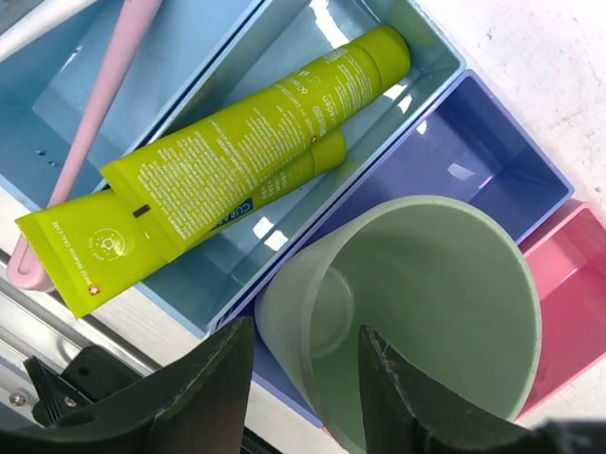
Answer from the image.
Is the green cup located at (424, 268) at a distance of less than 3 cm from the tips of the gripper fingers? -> nope
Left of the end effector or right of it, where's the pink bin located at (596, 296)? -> Right, as far as I can tell.
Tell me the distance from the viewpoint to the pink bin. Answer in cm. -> Roughly 26.2 cm.
